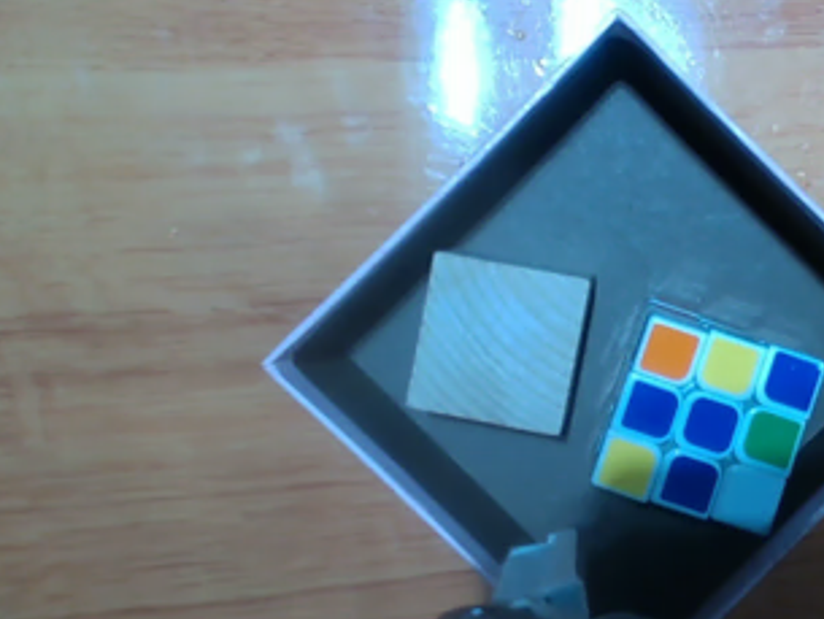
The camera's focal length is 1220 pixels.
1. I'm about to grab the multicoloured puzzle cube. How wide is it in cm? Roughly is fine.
5
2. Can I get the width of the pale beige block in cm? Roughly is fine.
5
